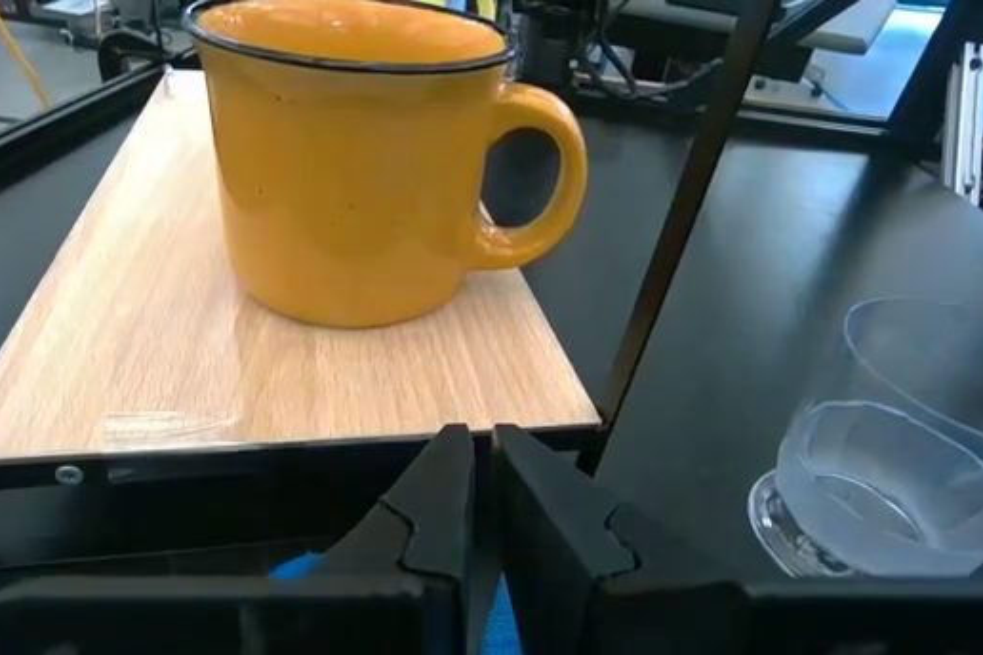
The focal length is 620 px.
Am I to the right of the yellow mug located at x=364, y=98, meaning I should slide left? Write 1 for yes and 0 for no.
1

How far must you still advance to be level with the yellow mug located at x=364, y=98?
Close to 0.089 m.

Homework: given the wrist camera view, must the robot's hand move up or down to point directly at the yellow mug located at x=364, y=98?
The gripper should go up.

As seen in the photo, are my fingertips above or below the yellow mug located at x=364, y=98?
In the photo, the fingertips are below the yellow mug located at x=364, y=98.

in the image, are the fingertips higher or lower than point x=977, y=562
In the image, the fingertips appear higher than point x=977, y=562.

